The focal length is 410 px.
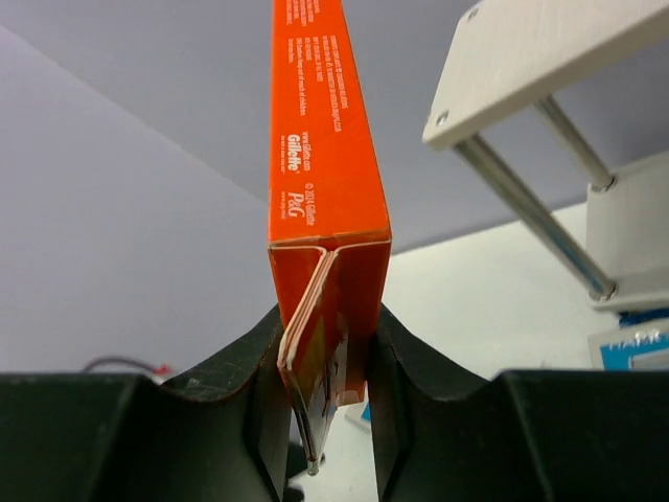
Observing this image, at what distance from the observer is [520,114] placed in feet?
1.773

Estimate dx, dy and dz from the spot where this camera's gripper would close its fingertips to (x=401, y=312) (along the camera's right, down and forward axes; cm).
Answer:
(13.8, 10.3, 65.0)

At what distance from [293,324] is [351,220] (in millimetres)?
23

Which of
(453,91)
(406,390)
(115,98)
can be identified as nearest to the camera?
(406,390)

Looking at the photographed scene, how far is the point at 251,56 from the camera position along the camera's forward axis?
23.79 inches

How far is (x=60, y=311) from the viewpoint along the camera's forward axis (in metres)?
0.668

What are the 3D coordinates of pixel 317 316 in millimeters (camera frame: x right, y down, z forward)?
(-3, 14, 84)

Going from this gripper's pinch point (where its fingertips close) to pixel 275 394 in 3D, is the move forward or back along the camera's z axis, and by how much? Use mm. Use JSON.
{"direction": "back", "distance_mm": 59}

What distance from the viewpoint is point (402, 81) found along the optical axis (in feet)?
1.839

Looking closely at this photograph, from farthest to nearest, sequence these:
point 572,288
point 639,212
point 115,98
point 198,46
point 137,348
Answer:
point 115,98 > point 137,348 > point 198,46 > point 572,288 > point 639,212

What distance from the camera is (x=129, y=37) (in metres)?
0.650

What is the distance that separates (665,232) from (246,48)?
22.65 inches

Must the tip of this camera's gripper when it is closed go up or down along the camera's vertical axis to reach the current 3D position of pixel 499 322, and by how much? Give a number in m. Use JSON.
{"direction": "down", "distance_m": 0.090}

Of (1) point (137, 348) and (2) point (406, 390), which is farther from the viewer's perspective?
(1) point (137, 348)

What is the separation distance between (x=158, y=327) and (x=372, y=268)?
75.5cm

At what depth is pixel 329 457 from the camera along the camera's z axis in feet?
2.388

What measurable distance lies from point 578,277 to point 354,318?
0.419 metres

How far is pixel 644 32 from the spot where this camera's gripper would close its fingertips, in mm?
231

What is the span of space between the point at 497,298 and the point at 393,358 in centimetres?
60.6

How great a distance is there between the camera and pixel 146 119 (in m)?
0.813

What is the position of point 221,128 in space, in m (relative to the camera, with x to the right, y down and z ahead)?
(-0.205, -0.224, 0.758)

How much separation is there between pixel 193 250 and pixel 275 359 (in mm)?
776

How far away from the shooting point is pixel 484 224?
74.5cm

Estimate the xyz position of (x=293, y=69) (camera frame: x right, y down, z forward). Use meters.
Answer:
(-0.011, -0.049, 0.112)

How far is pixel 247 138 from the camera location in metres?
0.760

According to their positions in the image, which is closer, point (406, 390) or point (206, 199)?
point (406, 390)

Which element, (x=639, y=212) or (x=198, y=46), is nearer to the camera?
(x=639, y=212)
